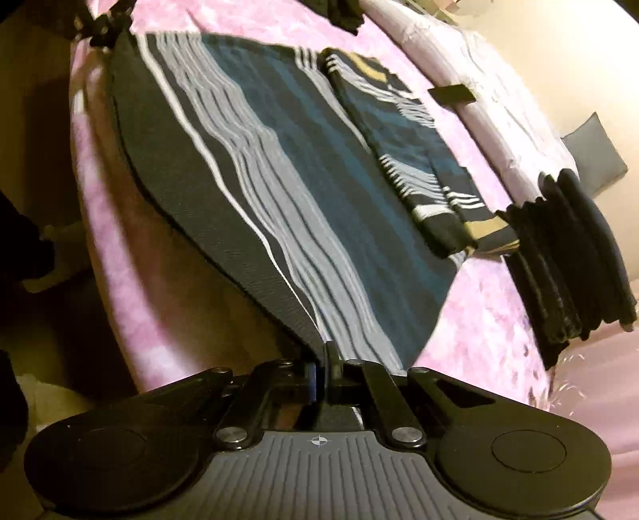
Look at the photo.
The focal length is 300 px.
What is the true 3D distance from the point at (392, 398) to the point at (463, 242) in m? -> 0.341
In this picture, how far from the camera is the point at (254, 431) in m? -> 0.056
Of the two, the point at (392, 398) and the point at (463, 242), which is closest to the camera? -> point at (392, 398)
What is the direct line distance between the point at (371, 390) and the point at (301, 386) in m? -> 0.024
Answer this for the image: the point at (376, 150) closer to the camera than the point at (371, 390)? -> no
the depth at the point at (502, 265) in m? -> 0.468
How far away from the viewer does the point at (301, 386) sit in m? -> 0.090
